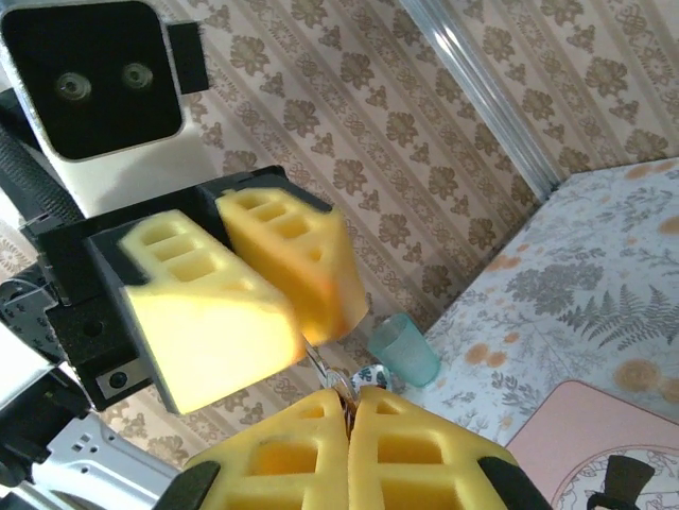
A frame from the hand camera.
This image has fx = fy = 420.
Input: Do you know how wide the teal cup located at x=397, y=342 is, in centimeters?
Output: 7.0
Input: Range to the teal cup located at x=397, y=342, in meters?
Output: 0.592
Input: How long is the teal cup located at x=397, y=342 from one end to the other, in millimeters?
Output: 112
